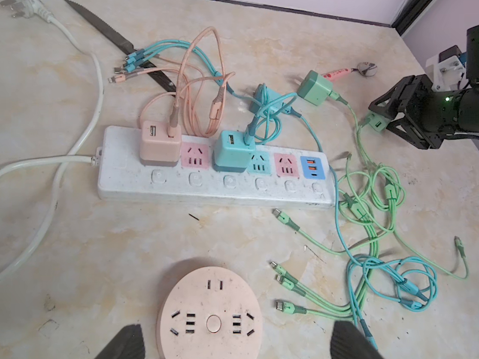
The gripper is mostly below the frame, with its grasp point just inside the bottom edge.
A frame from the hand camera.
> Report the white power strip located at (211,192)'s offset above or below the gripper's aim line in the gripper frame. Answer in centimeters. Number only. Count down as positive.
7.7
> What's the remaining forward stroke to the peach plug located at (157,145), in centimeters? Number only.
21.2
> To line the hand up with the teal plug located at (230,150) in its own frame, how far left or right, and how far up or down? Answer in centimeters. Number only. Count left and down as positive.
[0.4, 2.9]
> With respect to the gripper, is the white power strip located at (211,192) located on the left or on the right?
left
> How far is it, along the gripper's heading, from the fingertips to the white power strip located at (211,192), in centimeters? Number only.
23.0
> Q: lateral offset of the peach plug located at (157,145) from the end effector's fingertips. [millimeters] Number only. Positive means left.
78
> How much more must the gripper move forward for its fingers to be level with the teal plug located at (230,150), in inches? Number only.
9.2
